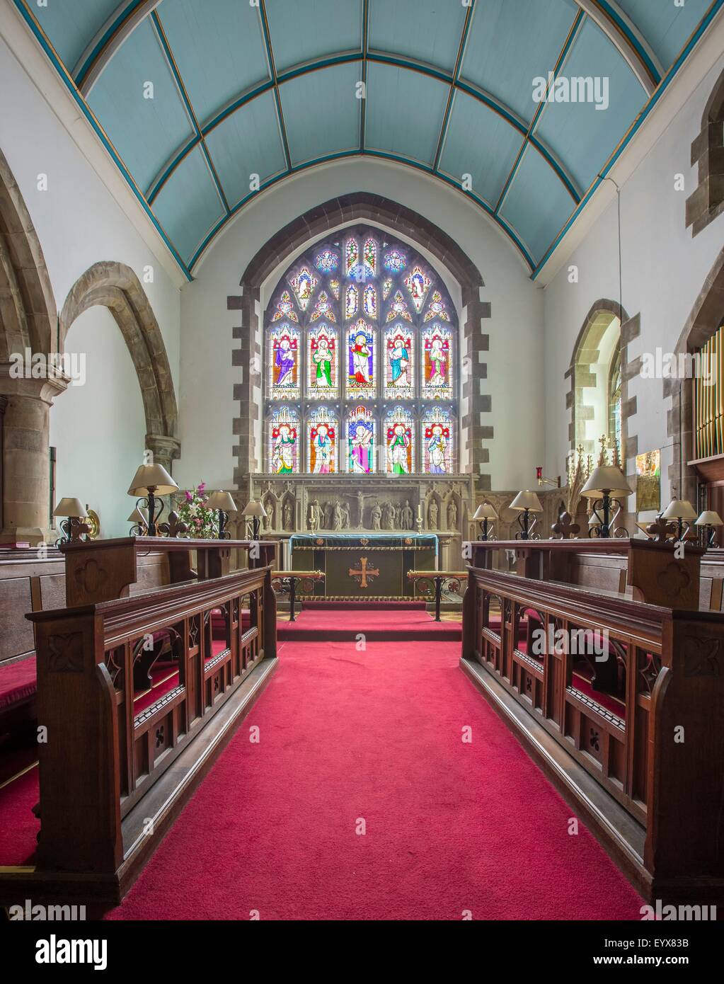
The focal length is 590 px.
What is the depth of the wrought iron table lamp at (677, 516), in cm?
488.3
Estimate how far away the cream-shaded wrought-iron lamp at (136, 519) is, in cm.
638.9
